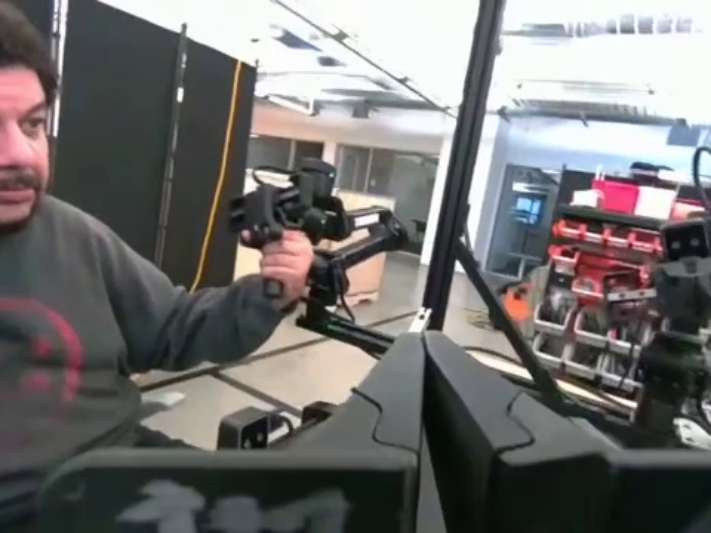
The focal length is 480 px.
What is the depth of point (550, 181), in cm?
468.4
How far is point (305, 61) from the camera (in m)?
4.630
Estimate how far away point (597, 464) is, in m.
0.038
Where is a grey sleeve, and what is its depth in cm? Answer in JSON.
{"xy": [184, 327], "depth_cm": 76.4}
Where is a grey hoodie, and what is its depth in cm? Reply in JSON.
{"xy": [42, 316], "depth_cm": 59.1}
